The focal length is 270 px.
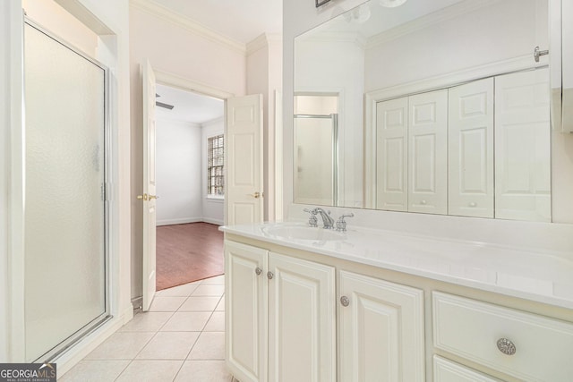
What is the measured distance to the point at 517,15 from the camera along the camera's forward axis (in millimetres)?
1035

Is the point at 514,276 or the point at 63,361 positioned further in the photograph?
the point at 63,361

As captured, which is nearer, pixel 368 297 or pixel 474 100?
pixel 368 297

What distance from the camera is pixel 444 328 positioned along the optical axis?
0.72 metres

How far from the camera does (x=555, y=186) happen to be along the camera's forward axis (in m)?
0.95

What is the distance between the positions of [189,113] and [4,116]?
5.59 metres

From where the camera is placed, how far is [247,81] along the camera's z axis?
3.57m

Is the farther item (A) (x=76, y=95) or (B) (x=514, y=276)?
(A) (x=76, y=95)

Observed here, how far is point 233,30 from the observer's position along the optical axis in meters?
3.16

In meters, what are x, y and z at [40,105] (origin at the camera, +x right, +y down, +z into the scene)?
(-1.39, -0.49, 1.53)

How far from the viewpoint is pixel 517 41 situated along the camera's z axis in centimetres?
103

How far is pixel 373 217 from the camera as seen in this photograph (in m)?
1.43

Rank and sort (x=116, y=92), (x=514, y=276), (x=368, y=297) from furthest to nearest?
1. (x=116, y=92)
2. (x=368, y=297)
3. (x=514, y=276)

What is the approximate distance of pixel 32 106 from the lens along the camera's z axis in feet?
4.84

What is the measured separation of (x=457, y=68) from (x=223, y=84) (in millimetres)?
2754

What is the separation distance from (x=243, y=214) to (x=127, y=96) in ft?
5.66

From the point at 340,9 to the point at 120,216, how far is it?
210 cm

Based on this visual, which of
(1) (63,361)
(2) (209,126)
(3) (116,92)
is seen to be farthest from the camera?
(2) (209,126)

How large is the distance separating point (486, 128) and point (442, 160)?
0.66ft

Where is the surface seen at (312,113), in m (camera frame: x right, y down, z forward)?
(0.17, -0.53, 1.82)

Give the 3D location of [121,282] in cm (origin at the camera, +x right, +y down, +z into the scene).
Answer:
(-127, 70, 207)

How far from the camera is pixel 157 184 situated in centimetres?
681

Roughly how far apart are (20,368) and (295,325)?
4.30 ft
